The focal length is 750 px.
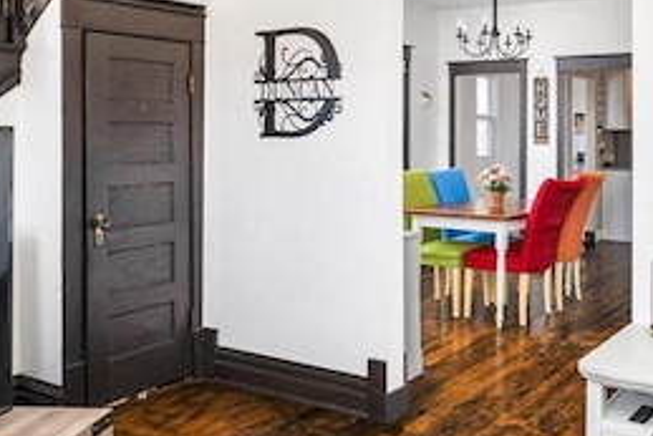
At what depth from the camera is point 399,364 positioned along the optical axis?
11.8ft

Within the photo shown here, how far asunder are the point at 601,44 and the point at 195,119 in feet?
14.3

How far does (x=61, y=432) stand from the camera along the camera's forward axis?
2047 mm

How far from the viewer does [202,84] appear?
427cm

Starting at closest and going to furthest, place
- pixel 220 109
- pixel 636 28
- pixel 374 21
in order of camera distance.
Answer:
pixel 636 28 < pixel 374 21 < pixel 220 109

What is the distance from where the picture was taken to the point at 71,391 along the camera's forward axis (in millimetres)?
3916

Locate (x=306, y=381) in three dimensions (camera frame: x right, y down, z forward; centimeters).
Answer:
(-6, 79, 388)

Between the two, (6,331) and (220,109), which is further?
(220,109)

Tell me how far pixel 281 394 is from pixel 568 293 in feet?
9.03

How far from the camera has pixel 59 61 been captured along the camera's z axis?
3690 mm

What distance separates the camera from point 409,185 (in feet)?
18.9

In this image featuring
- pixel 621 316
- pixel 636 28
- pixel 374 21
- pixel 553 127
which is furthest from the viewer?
pixel 553 127

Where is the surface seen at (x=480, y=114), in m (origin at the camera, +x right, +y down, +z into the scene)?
(1.78, -1.19, 8.38)

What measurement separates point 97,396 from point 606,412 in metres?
2.51

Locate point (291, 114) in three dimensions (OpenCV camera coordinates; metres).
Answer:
(-0.15, -0.53, 3.86)

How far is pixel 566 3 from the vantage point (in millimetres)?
7006

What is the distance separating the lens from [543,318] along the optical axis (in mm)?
5155

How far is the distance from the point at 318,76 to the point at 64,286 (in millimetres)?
1506

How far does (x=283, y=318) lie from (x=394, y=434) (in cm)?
87

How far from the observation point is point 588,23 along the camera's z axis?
6.87 metres

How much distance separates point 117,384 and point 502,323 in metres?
2.39

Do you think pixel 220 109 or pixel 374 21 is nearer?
pixel 374 21

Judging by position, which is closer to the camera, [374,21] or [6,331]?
[6,331]
